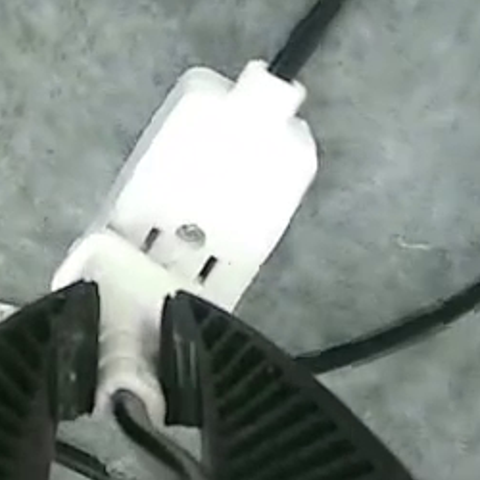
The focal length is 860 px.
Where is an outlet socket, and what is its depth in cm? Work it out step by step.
Position in the image: (204, 183)
Endpoints: (165, 266), (273, 78)
Apparent size = sqrt((273 - 165)^2 + (266 - 78)^2) = 217 px
Actual size ≈ 3.6 cm
Distance = focal length * actual size / apparent size = 860 * 3.6 / 217 = 14.3 cm
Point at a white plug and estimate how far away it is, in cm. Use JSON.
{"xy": [125, 288], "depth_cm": 13.9}
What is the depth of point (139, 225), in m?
0.143
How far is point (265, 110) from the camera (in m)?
0.141
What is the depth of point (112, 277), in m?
0.139
